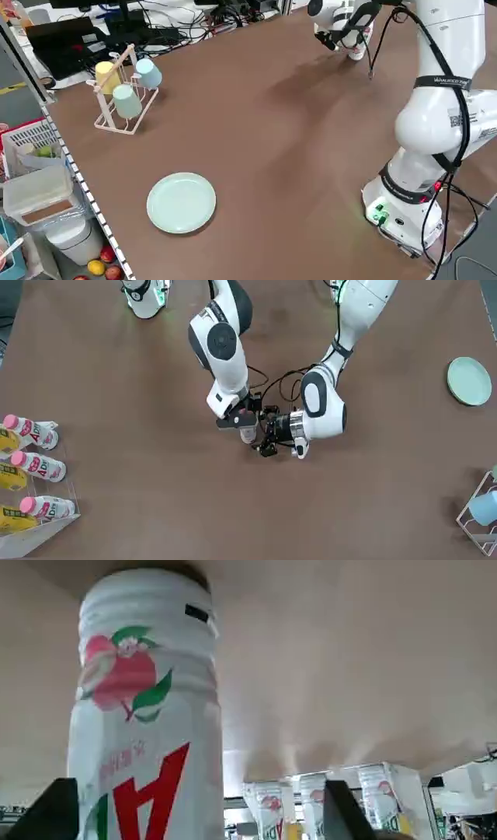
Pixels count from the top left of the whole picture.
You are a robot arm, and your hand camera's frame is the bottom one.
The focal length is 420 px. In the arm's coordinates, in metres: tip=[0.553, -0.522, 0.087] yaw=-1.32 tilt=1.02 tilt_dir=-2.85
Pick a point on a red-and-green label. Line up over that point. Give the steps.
Red-and-green label: at (144, 762)
Going straight down, the gripper lands at: (203, 785)
Offset right in the image ≈ -0.020 m
Offset up in the image ≈ 0.010 m
Image right, in the arm's axes = (cos(yaw), sin(yaw)) = (cos(-1.32), sin(-1.32)) = (0.248, -0.969)
Image up, in the arm's axes = (-sin(yaw), cos(yaw)) = (0.969, 0.248)
Move = offset right × image right + offset up × image up = -0.020 × (0.248, -0.969) + 0.010 × (0.969, 0.248) = (0.005, 0.022) m
Target = tip + move = (0.553, -0.522) + (0.005, 0.022) = (0.558, -0.500) m
Distance to move = √(0.005² + 0.022²) = 0.023 m
Already lined up (within 0.02 m)? 0.023 ≥ 0.02, so no
